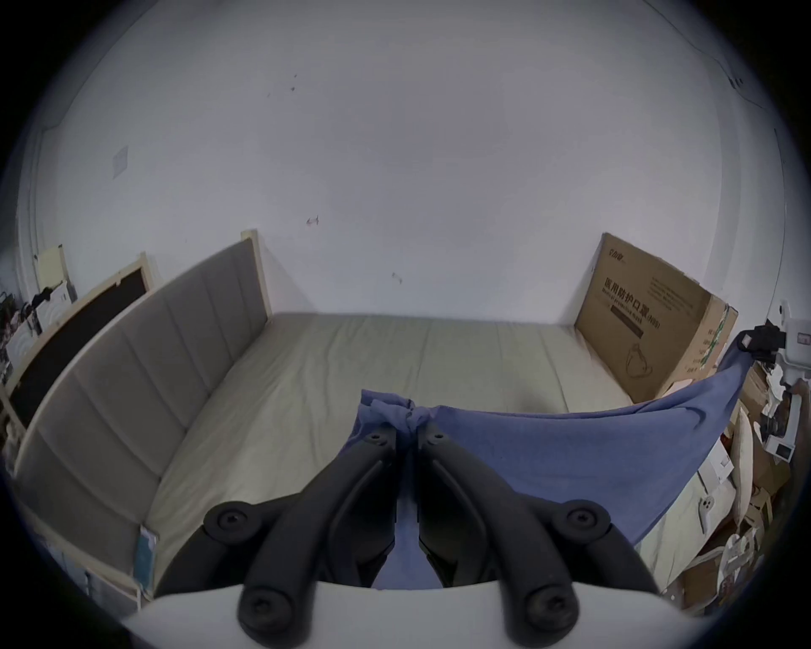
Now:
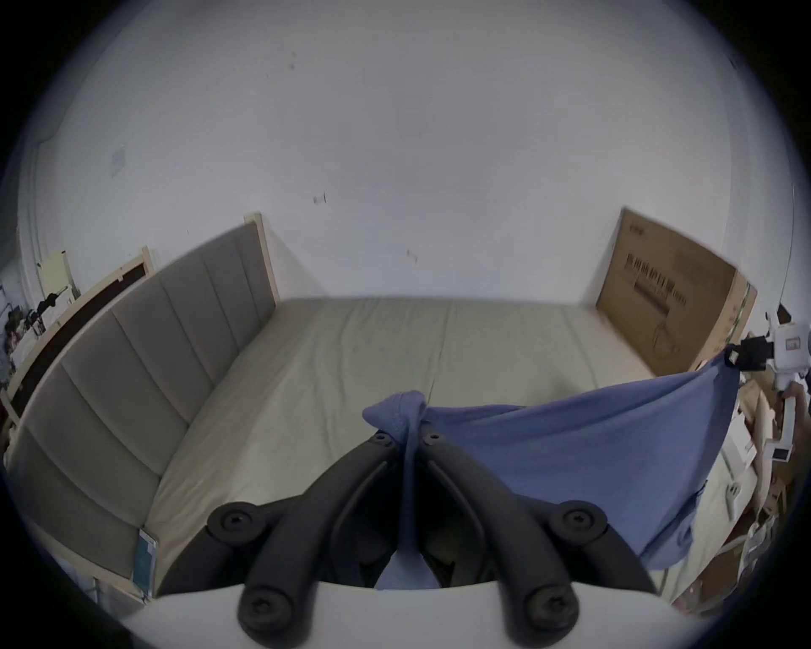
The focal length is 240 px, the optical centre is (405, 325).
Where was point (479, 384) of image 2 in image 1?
[452, 401]
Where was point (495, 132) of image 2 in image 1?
[480, 161]
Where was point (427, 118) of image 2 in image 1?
[416, 146]
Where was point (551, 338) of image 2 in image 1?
[525, 358]
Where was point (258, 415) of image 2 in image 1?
[251, 423]
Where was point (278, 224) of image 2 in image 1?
[272, 241]
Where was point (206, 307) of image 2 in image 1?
[204, 321]
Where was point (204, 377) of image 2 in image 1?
[201, 386]
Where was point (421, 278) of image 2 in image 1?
[405, 298]
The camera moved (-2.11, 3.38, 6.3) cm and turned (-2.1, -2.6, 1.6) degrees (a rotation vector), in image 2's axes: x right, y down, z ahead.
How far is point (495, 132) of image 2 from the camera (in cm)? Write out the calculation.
In image 1: (480, 161)
Lens distortion: too large to triangulate
Estimated depth ~ 59.3 cm
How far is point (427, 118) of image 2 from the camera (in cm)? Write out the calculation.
In image 1: (416, 146)
Lens distortion: too large to triangulate
Estimated depth ~ 58.2 cm
